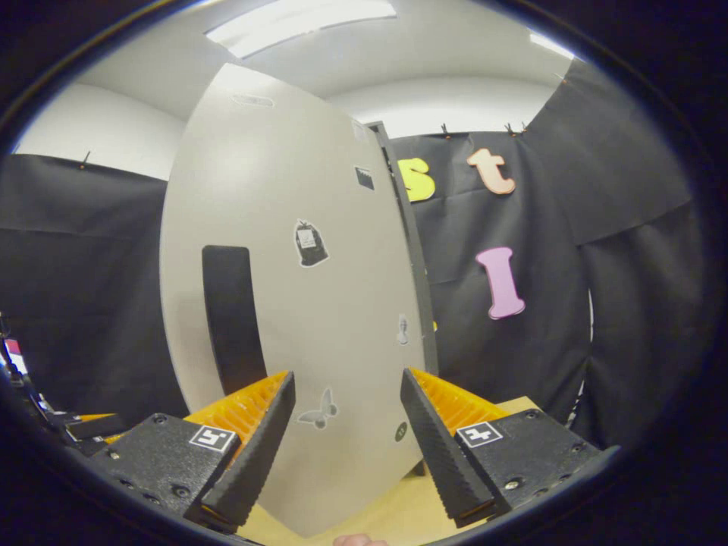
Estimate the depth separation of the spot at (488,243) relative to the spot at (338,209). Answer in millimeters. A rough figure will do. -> The front-to-back separation from the spot at (338,209) back to the spot at (488,243) is 575 millimetres.
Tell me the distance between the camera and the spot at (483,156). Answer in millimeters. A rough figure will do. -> The spot at (483,156) has a depth from the camera of 883 millimetres.
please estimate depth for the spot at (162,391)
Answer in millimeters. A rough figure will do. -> Along the camera's viewing axis, the spot at (162,391) is 584 millimetres out.
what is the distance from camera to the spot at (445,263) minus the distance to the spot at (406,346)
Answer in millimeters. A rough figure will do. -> The distance from the camera to the spot at (445,263) exceeds that to the spot at (406,346) by 557 millimetres.
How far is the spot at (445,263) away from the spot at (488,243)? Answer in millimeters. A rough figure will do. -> distance from the spot at (445,263) to the spot at (488,243) is roughly 199 millimetres
